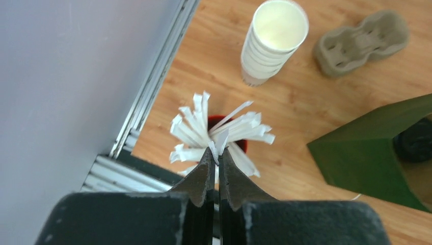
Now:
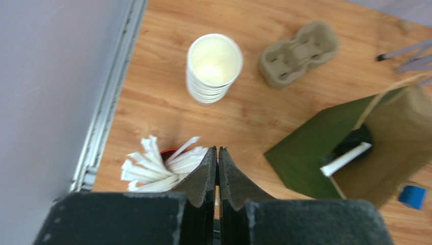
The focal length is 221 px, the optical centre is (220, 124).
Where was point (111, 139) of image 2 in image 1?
[157, 105]
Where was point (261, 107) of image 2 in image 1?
[310, 96]
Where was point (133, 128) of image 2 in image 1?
[178, 98]
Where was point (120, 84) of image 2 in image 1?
[172, 56]
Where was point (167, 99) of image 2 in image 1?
[215, 74]
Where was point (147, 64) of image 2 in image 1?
[201, 39]
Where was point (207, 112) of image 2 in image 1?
[253, 92]
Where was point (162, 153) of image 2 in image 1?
[209, 118]
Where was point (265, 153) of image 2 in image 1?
[308, 144]
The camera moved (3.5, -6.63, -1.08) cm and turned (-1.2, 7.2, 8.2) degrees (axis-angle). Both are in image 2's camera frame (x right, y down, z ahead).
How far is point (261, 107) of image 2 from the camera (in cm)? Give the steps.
Match in image 1: (310, 96)
Lens distortion: small
Without the rotation = (310, 96) rotated by (1.2, -7.2, -8.2) degrees = (274, 82)
Shift in y = 82 - 107 = -25 px
Pixels from centre = 82 - 124 = -42 px
Depth = (focal length × move down - pixels from centre × move ahead) / shift = (221 × (-6.63) - (-42) × (-1.08)) / (-25) = (-1465.23 - 45.36) / (-25) = -1510.59 / (-25) = 60.4 cm
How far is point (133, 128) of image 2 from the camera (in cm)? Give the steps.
Match in image 1: (178, 98)
Lens distortion: small
Without the rotation = (178, 98) rotated by (1.2, -7.2, -8.2) degrees = (145, 101)
Shift in y = 101 - 128 = -27 px
Pixels from centre = 101 - 124 = -23 px
Depth = (focal length × move down - pixels from centre × move ahead) / shift = (221 × (-6.63) - (-23) × (-1.08)) / (-27) = (-1465.23 - 24.84) / (-27) = -1490.07 / (-27) = 55.2 cm
